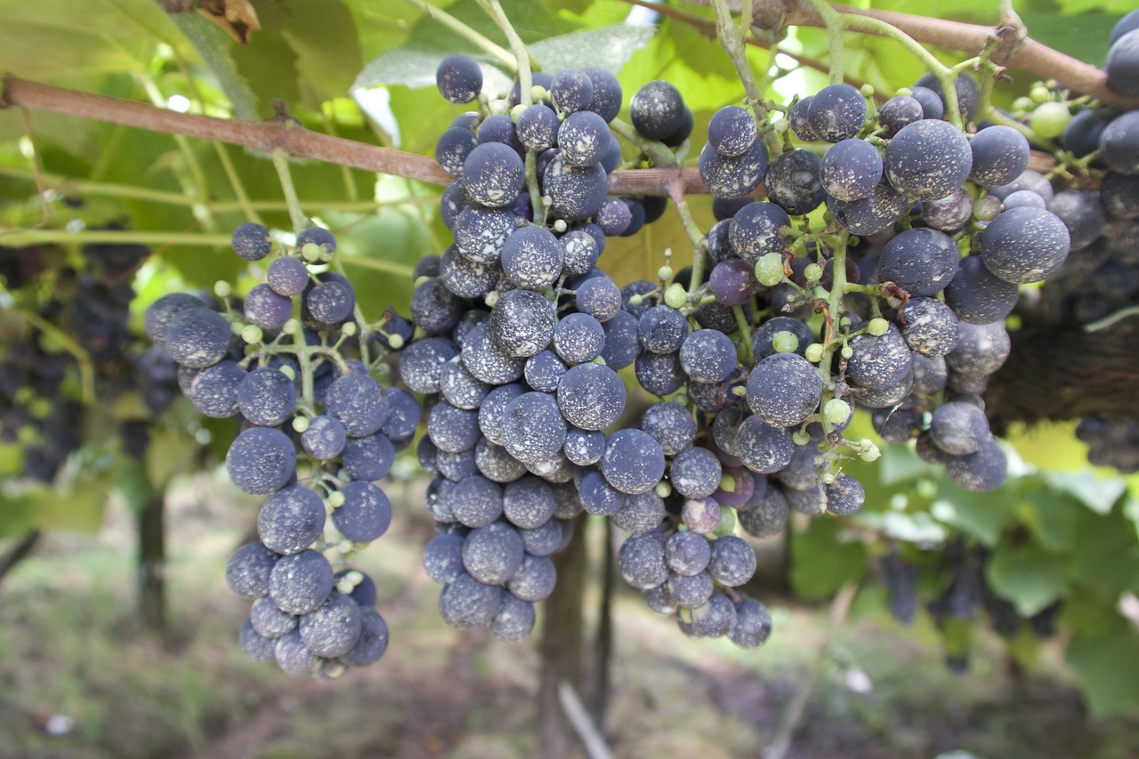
Operator: i need the depth for the shaded grape cluster seen at x=300, y=442
A. 11 inches B. 18 inches
Robot: A
Operator: Does the gap between the lens and the dark blue grape seen at x=928, y=159 exceed 4 inches?
A. No B. Yes
Robot: B
Operator: I want to know how far the green stem seen at x=692, y=238 is from the camera.
A. 17 inches B. 28 inches C. 10 inches D. 48 inches
Robot: C
Operator: Estimate the camera's range to point x=270, y=615.
A. 14 inches B. 10 inches
Robot: B
Operator: Is point x=999, y=243 nearer than 14 inches to the camera or not?
A. Yes B. No
Robot: A
Operator: which of point x=1068, y=168 and point x=676, y=45 does the camera see from farther away
A. point x=1068, y=168 B. point x=676, y=45
Robot: B
